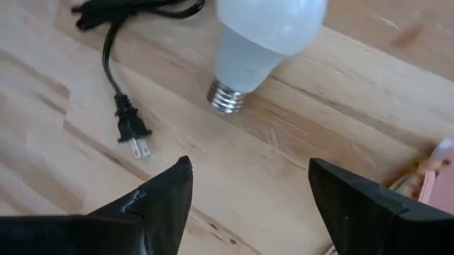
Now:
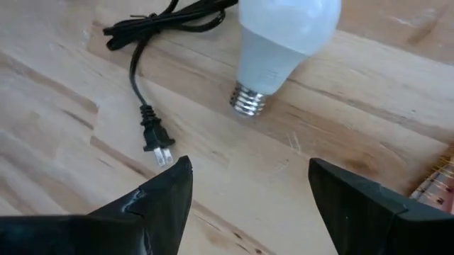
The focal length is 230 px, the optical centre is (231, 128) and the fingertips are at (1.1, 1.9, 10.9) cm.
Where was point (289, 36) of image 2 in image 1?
[268, 37]
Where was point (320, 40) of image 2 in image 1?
[302, 40]
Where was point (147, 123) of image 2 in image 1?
[122, 113]
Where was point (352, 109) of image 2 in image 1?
[331, 110]
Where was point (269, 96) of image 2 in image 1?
[248, 94]
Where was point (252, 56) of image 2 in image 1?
[230, 54]
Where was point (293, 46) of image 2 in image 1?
[272, 46]
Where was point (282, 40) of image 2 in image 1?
[261, 40]
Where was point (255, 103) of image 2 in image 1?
[232, 101]
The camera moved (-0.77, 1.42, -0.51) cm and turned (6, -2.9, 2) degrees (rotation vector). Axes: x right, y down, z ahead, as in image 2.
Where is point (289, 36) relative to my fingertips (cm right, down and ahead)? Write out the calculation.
In image 1: (268, 37)
Lens distortion: small
Corrected for the turn = (268, 37) rotated by (-6, 2.9, -2) degrees = (276, 62)
Parallax in y = 62 − 36 = 26 px
Pixels from centre = 62 − 128 = -66 px
Depth = (focal length × move down − pixels from centre × move ahead) / parallax = (230 × 1.42 − (-66) × (-0.51)) / 26 = (326.6 − 33.66) / 26 = 292.94 / 26 = 11.3 cm
Right of the camera = (x − centre x) × depth / focal length = (289 − 231) × 11.3 / 230 = 2.8 cm
Down from the camera = (y − centre y) × depth / focal length = (36 − 128) × 11.3 / 230 = -4.5 cm
Offset = (right, down, depth) − fingertips = (2.8, -4.5, 11.3) − (1.1, 1.9, 10.9) = (1.7, -6.4, 0.4) cm
Between the fingers? no
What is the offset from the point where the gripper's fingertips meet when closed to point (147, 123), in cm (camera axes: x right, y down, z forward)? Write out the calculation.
In image 1: (122, 113)
Lens distortion: small
Corrected for the turn = (122, 113) rotated by (-6, 2.9, -2) degrees = (136, 141)
Parallax in y = 141 − 123 = 18 px
Pixels from centre = 141 − 128 = 13 px
Depth = (focal length × move down − pixels from centre × move ahead) / parallax = (230 × 1.42 − 13 × (-0.51)) / 18 = (326.6 − (-6.63)) / 18 = 333.23 / 18 = 18.5 cm
Right of the camera = (x − centre x) × depth / focal length = (147 − 231) × 18.5 / 230 = -6.8 cm
Down from the camera = (y − centre y) × depth / focal length = (123 − 128) × 18.5 / 230 = -0.4 cm
Offset = (right, down, depth) − fingertips = (-6.8, -0.4, 18.5) − (1.1, 1.9, 10.9) = (-7.9, -2.3, 7.6) cm
Between the fingers? no
